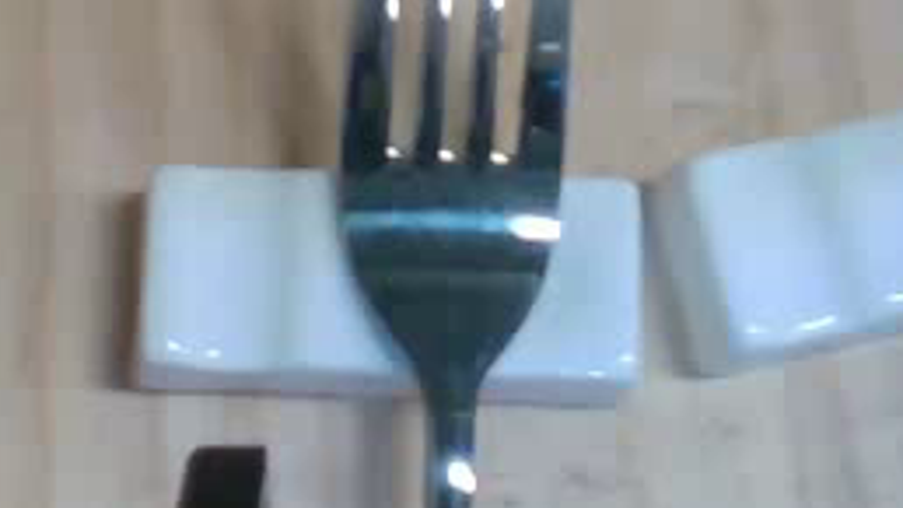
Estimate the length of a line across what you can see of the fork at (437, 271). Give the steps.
True size ≈ 2.7 cm
Edges: (353, 267), (541, 278)
Apparent size = √((541 − 353)² + (278 − 267)²) = 188 px
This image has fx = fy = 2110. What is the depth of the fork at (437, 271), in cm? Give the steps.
Depth = focal length × true size / apparent size = 2110 × 2.7 / 188 = 30.3 cm
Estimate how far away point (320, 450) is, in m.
0.31
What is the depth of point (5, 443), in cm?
31.0
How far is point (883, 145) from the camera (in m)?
0.32
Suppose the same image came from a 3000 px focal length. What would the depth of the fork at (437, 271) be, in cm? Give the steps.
Depth = focal length × true size / apparent size = 3000 × 2.7 / 188 = 43.1 cm
